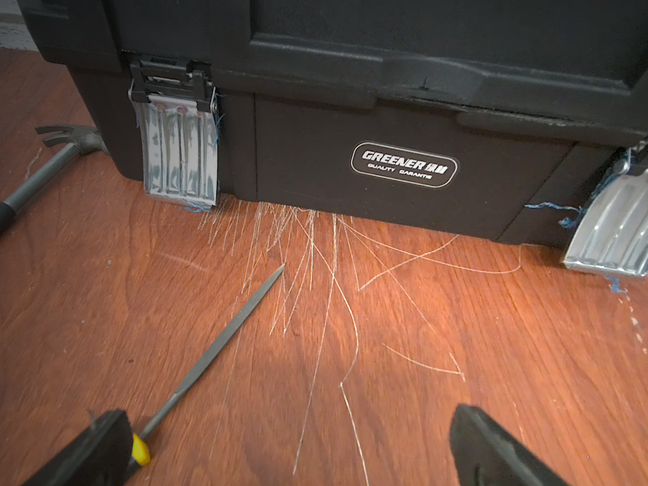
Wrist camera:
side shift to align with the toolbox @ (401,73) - right: 48 millimetres
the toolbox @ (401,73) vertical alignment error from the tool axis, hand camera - up: 82 millimetres
